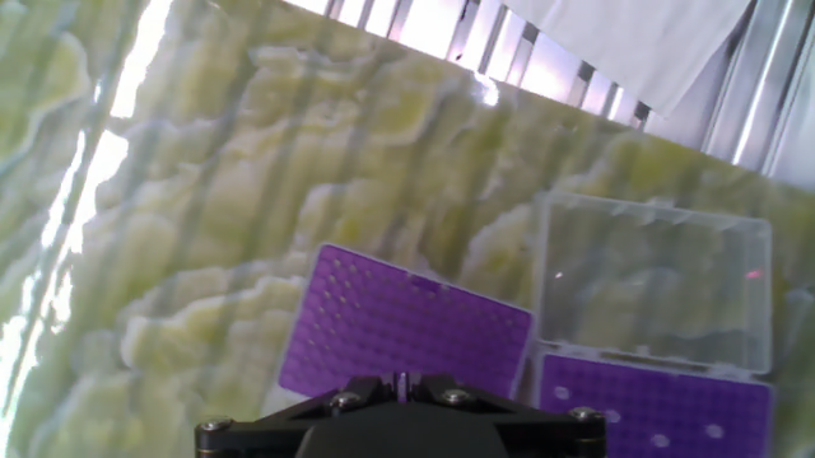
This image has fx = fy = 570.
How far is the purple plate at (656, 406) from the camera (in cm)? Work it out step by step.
True size: about 12.0 cm
Opposite edges: (540, 399), (770, 432)
Size in the image = sqrt((770 - 540)^2 + (432 - 399)^2) = 232 px
Depth = focal length * true size / size in the image = 570 * 12.0 / 232 = 29.5 cm
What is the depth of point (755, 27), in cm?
35.4
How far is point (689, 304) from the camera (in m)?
0.348
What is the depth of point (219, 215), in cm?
35.4
